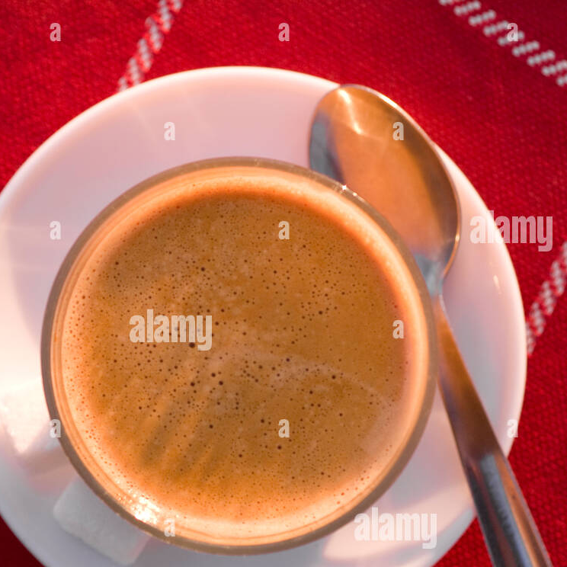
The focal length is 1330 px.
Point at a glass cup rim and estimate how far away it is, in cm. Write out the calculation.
Position in the image: (405, 442)
Endpoints: (75, 243), (402, 466)
Span in the image = sqrt((402 - 75)^2 + (466 - 243)^2) = 396 px
Real span ≈ 8.6 cm
Distance from the camera = focal length * real span / span in the image = 1330 * 8.6 / 396 = 28.9 cm
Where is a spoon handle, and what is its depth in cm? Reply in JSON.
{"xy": [504, 516], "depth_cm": 30.1}
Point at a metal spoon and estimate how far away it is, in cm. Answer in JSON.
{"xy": [431, 235], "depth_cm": 31.0}
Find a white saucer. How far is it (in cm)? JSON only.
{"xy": [15, 364], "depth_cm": 30.9}
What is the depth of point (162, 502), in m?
0.304
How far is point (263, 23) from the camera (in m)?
0.341
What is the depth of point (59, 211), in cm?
30.8
